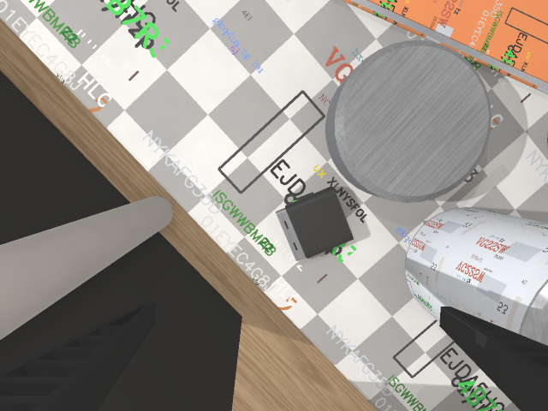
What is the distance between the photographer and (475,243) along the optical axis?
6.81 inches

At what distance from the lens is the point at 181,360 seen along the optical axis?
627 millimetres

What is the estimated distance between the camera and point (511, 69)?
21.6 centimetres

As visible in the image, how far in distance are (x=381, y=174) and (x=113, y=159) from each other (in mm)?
910

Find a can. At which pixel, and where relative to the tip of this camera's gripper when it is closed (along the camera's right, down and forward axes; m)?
(483,269), offset (0.083, -0.010, 0.033)

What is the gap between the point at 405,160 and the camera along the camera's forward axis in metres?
0.191

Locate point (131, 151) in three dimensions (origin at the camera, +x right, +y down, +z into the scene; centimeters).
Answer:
(-8.6, -3.3, 21.9)

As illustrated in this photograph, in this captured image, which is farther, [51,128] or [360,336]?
[51,128]

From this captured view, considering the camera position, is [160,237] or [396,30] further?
[160,237]

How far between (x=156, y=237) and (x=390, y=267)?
80.2 centimetres

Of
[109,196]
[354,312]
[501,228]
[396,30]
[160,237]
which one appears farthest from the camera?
[160,237]

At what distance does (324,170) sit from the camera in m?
0.225

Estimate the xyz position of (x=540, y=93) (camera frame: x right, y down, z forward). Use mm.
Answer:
(166, -69, 224)

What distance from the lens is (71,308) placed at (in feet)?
1.648

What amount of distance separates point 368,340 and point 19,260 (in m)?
0.358

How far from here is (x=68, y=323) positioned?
0.478 metres

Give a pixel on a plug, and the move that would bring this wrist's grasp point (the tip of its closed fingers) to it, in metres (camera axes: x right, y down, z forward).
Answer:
(314, 223), offset (0.016, -0.027, 0.092)

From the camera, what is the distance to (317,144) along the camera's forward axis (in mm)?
223

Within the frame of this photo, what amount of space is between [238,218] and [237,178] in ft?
0.083
